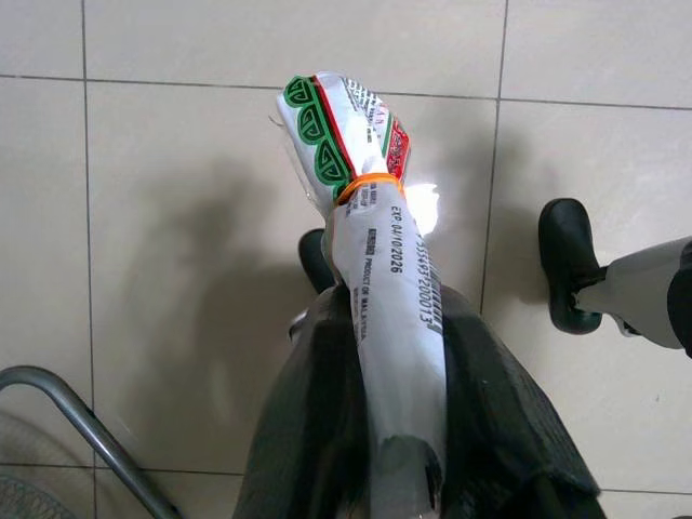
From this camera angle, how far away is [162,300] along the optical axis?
24.95 inches

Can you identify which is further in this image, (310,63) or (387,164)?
(310,63)

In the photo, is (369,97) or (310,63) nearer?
(369,97)

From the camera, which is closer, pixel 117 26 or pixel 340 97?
pixel 340 97

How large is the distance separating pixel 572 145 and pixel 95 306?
0.72 m

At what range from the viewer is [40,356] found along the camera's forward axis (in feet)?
2.04

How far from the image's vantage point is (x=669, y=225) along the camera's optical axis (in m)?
0.63

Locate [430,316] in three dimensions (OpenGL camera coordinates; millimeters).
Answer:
(12, -9, -68)

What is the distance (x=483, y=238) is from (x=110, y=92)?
56.1 centimetres

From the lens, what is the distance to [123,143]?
606 millimetres

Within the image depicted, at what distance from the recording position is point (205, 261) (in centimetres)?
63.0

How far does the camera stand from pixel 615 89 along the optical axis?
60.6cm

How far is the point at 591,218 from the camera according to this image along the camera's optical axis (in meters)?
0.63

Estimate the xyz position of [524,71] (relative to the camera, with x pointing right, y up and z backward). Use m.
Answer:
(0.244, 0.264, -0.603)

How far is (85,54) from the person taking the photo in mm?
589

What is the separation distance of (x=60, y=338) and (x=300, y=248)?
1.216ft

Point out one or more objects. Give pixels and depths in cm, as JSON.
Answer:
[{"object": "sealed packet", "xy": [373, 271], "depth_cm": 7.3}]

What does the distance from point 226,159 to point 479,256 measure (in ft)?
1.27
